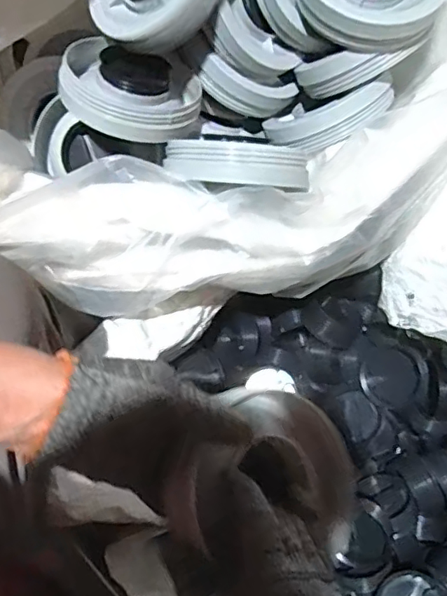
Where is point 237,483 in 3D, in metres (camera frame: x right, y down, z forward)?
(0.008, 0.109, 0.322)

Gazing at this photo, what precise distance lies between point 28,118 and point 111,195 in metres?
0.184

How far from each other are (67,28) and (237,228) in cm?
30.1

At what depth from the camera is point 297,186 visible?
488mm

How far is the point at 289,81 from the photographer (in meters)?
0.595

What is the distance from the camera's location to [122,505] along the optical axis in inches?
18.98

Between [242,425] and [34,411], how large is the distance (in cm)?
11.7

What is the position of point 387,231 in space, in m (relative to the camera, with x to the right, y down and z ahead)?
(0.150, -0.061, 0.523)

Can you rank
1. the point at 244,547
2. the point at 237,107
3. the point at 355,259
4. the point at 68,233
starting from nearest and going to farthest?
the point at 244,547, the point at 68,233, the point at 355,259, the point at 237,107

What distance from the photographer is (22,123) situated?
0.610 m

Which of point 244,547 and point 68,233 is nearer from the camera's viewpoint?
point 244,547

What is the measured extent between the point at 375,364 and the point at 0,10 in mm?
502

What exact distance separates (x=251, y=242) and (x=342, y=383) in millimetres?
237

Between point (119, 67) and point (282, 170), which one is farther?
point (119, 67)

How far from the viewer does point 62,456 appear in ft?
1.034

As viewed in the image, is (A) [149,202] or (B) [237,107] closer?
(A) [149,202]

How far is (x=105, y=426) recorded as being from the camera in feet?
0.998

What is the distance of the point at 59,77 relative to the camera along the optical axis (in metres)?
0.540

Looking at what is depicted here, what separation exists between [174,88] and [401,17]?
0.724ft

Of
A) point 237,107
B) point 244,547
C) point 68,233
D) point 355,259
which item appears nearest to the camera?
point 244,547

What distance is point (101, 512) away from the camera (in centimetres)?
47.8

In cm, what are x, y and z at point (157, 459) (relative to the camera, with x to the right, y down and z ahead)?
(-4.1, 10.0, 33.9)

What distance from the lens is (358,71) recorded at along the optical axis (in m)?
0.532
